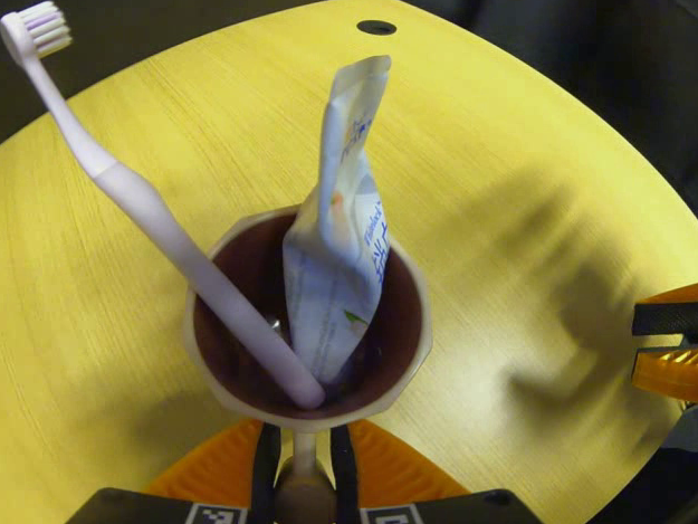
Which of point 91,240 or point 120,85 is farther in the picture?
point 120,85

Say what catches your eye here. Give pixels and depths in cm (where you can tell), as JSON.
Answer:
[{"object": "toothbrush", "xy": [121, 182]}, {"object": "toothpaste", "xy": [342, 227], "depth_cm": 9.3}]

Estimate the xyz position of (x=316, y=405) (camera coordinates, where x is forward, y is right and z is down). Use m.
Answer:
(0.113, -0.010, 0.055)

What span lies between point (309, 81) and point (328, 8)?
0.224 meters

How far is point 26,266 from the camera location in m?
0.227

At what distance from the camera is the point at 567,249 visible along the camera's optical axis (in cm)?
27.8

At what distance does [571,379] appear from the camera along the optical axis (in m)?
0.234

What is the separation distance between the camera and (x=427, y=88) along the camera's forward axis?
34.4cm

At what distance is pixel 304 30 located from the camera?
1.227 feet

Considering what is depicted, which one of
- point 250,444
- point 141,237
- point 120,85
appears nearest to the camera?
point 250,444

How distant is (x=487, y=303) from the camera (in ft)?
0.834

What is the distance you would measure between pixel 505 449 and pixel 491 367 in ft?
0.241

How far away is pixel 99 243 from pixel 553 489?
17.26 inches

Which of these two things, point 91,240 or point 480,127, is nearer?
point 91,240

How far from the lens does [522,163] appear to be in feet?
1.029

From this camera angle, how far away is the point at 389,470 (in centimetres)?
9.5

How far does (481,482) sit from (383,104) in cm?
38.3

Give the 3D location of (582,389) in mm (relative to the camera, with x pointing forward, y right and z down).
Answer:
(232, 196, 117)
